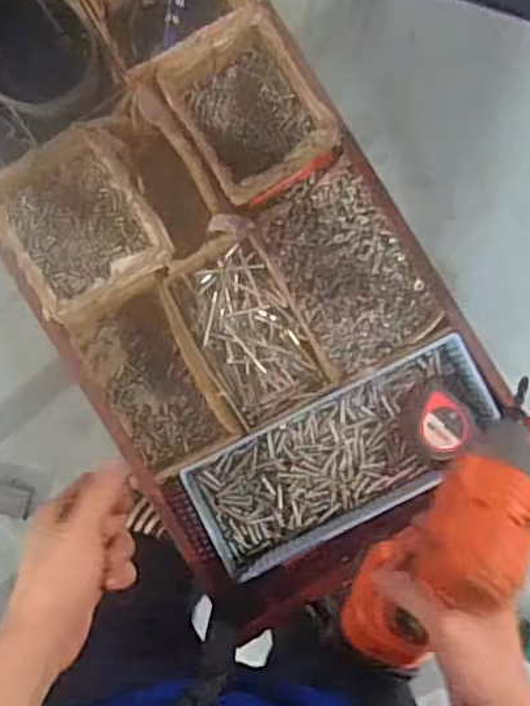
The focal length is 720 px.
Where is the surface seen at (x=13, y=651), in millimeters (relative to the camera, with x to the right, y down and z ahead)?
(-149, 177, 420)

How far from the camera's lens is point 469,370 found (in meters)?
0.707

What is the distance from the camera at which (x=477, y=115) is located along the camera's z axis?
145.2 cm

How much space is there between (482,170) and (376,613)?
45.23 inches

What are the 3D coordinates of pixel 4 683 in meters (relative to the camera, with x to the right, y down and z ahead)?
(-0.151, 0.192, 0.410)

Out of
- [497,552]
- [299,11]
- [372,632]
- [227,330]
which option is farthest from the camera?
[299,11]

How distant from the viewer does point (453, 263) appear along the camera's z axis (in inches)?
58.62

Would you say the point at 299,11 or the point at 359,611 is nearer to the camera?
the point at 359,611

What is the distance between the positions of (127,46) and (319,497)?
50.2cm

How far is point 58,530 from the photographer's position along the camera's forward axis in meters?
0.463

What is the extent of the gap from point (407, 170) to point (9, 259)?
89.7cm

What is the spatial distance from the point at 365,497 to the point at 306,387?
5.01 inches

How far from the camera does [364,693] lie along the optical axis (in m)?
0.639

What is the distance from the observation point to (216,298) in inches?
27.92

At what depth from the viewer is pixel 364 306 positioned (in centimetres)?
73.6

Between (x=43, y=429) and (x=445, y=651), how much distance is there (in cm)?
103.6

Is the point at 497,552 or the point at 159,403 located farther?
the point at 159,403

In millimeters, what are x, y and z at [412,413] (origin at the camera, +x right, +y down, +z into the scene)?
(148, 61, 726)

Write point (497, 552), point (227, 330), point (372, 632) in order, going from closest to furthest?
point (497, 552)
point (372, 632)
point (227, 330)

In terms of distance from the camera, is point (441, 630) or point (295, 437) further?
point (295, 437)

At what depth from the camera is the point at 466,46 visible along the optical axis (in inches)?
56.30

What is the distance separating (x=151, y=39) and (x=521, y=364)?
3.303 feet

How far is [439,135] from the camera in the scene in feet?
4.843
